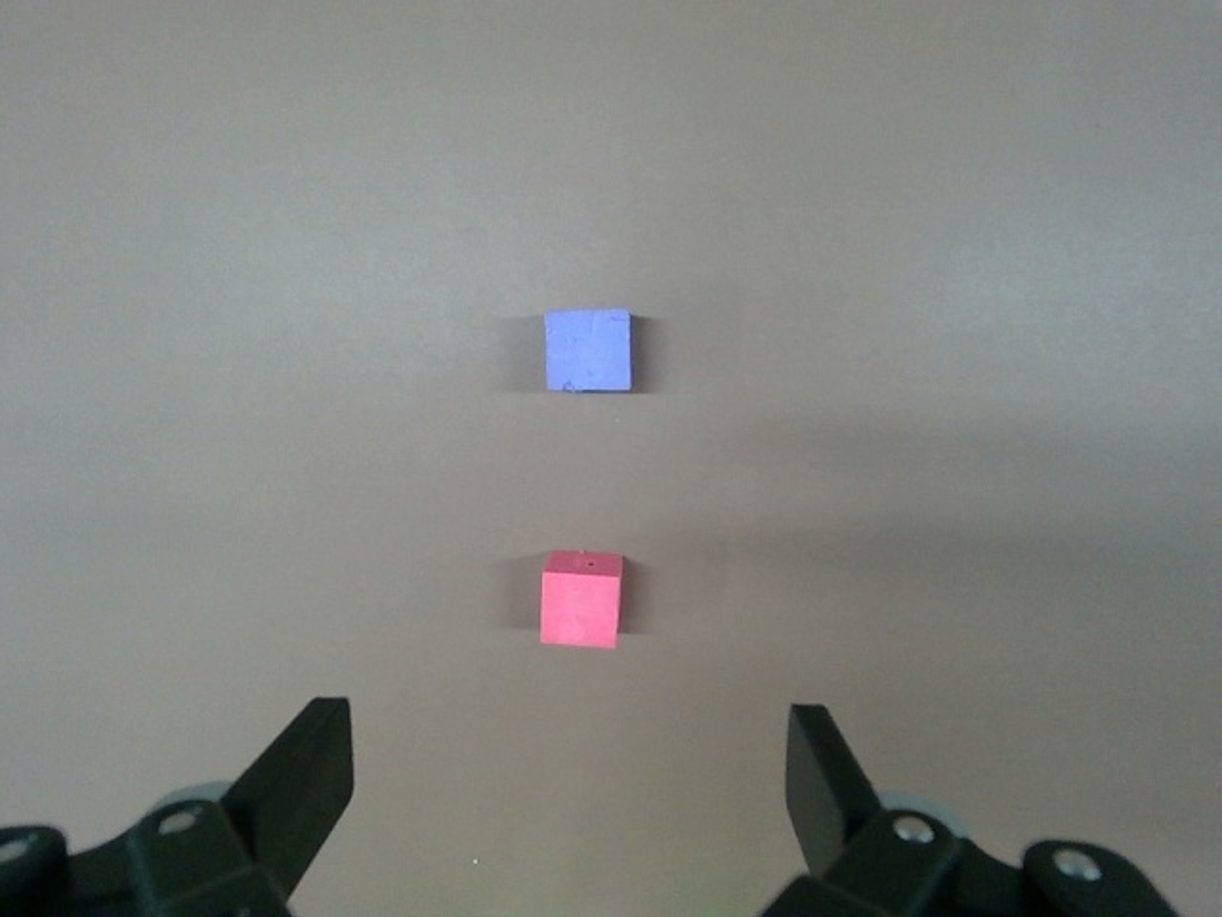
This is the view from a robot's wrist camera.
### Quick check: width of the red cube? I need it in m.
0.063 m.

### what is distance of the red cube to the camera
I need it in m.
0.578 m.

